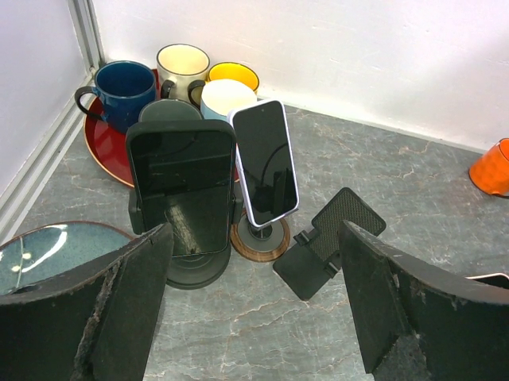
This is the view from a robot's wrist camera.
To line up sideways with the blue plate at pixel [40, 254], should the gripper move to the left or to the right? left
Seen in this image, does the white-edged phone lie left or right of the gripper? right
For moving the white-edged phone to the blue plate at pixel [40, 254], state the direction in the image: up or down. down
Moving the gripper 2.6 inches ahead, are its fingertips carried past the blue plate at pixel [40, 254]? nope
Is a 3 inches forward movement of the gripper going to undershoot the white-edged phone with the fingertips? yep
